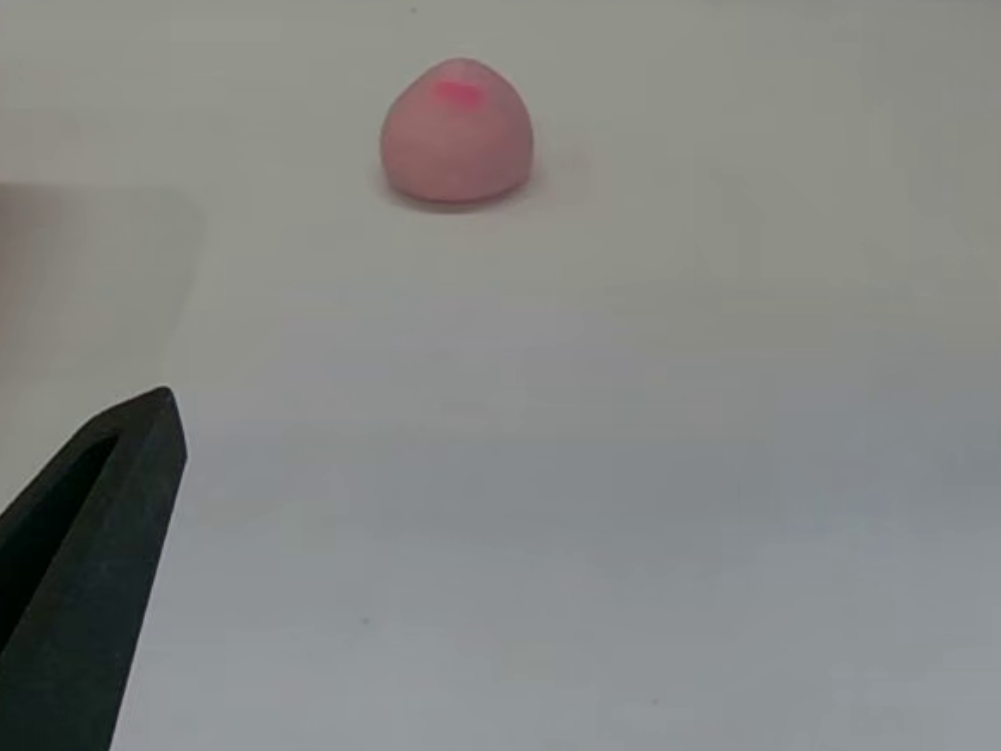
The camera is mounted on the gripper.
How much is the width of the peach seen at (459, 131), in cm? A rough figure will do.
Just about 6 centimetres.
